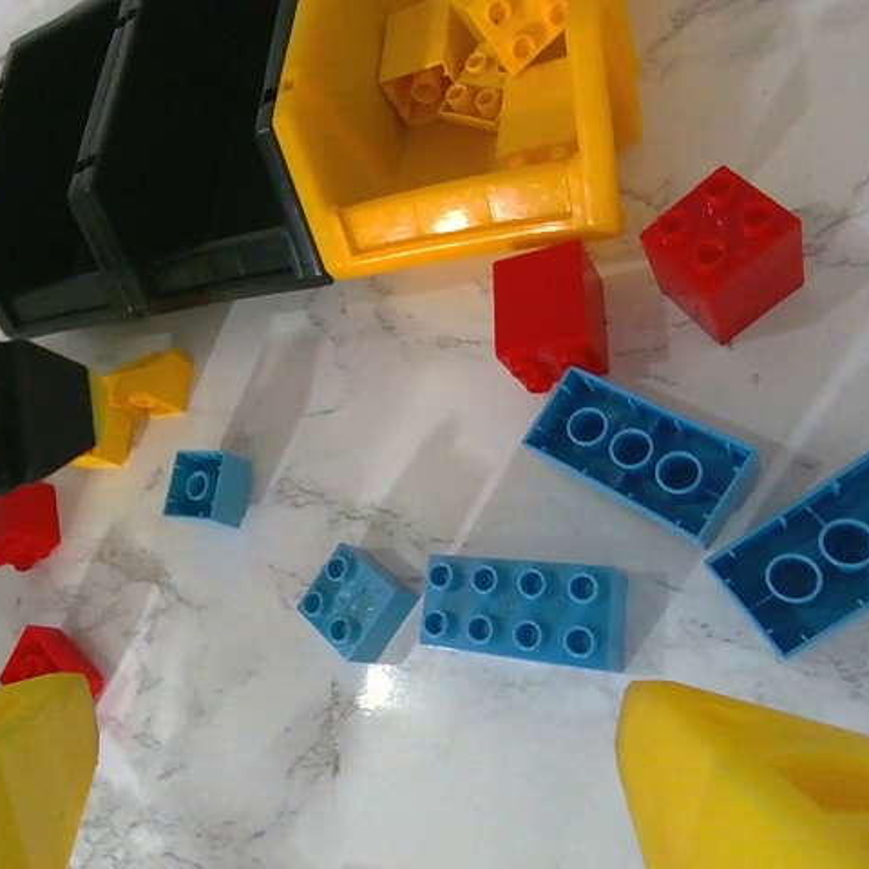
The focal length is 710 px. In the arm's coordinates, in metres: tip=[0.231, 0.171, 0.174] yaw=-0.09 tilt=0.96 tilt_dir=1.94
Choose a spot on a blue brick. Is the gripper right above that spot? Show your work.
Blue brick: pixel (681, 471)
Going straight down, the gripper lands at: (639, 728)
Gap right in the image ≈ 0.027 m
Gap up in the image ≈ 0.073 m
Image right, in the arm's axes = (cos(yaw), sin(yaw)) = (cos(-0.09), sin(-0.09)) = (0.996, -0.090)
Image up, in the arm's axes = (-sin(yaw), cos(yaw)) = (0.090, 0.996)
Move = gap right × image right + gap up × image up = 0.027 × (0.996, -0.090) + 0.073 × (0.090, 0.996) = (0.033, 0.070) m
New position = tip + move = (0.231, 0.171) + (0.033, 0.070) = (0.264, 0.241) m
Distance to move = √(0.033² + 0.070²) = 0.077 m
Lined up (within 0.02 m)? 0.077 ≥ 0.02, so no
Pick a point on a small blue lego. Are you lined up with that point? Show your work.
Small blue lego: pixel (210, 487)
Going straight down, the gripper lands at: (639, 728)
Gap right in the image ≈ -0.164 m
Gap up in the image ≈ 0.100 m
Image right, in the arm's axes = (cos(yaw), sin(yaw)) = (cos(-0.09), sin(-0.09)) = (0.996, -0.090)
Image up, in the arm's axes = (-sin(yaw), cos(yaw)) = (0.090, 0.996)
Move = gap right × image right + gap up × image up = -0.164 × (0.996, -0.090) + 0.100 × (0.090, 0.996) = (-0.154, 0.114) m
New position = tip + move = (0.231, 0.171) + (-0.154, 0.114) = (0.077, 0.285) m
Distance to move = √((-0.154)² + 0.114²) = 0.192 m
Lined up (within 0.02 m)? 0.192 ≥ 0.02, so no
